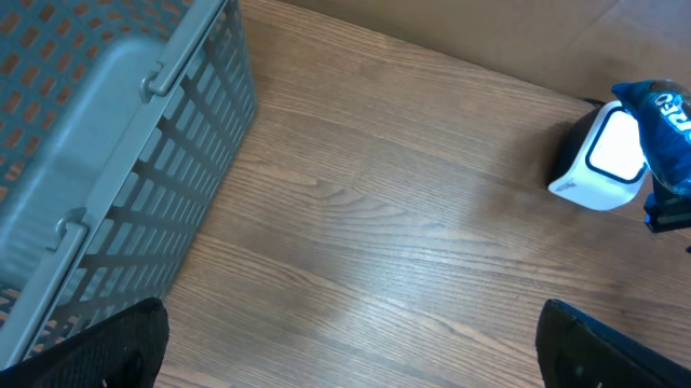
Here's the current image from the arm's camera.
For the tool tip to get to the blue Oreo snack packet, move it 28 centimetres to the right, 1 centimetre up and 25 centimetres forward.
